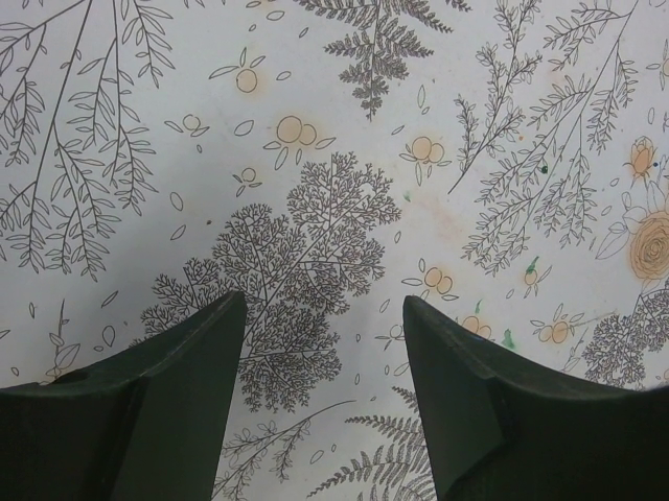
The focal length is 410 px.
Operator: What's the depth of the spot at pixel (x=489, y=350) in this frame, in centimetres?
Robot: 9.3
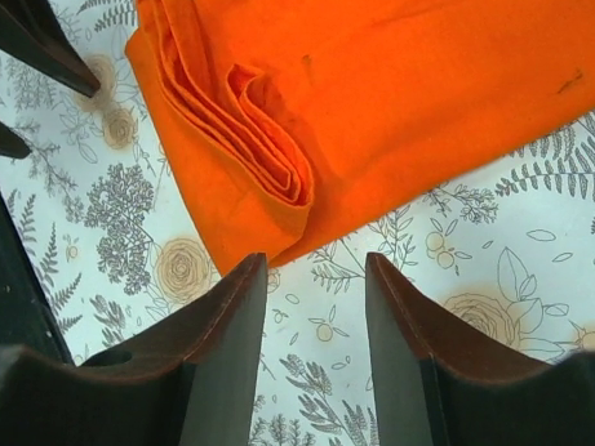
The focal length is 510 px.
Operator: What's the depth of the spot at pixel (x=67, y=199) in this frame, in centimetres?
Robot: 35.5
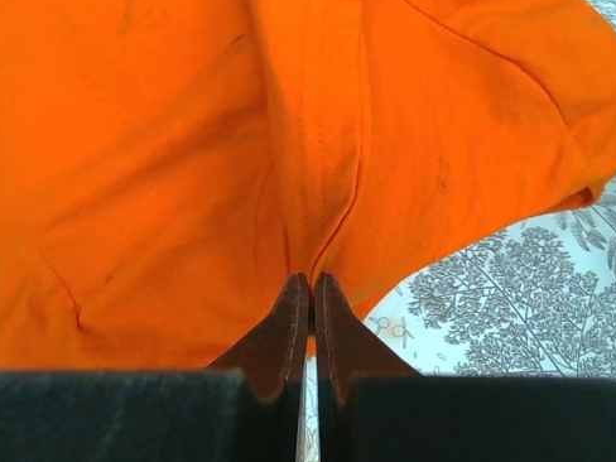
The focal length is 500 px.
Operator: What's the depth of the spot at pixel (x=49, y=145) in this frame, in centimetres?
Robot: 24.7
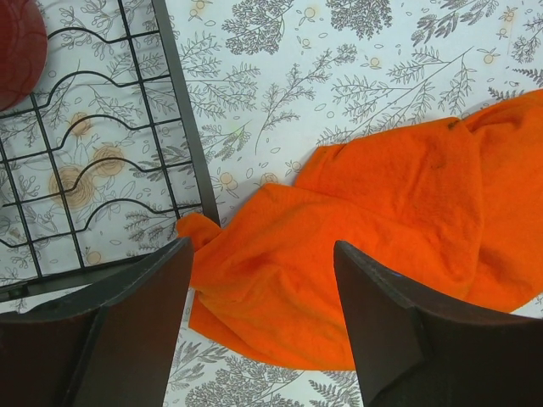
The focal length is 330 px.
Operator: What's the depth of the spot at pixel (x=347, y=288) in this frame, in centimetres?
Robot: 12.5
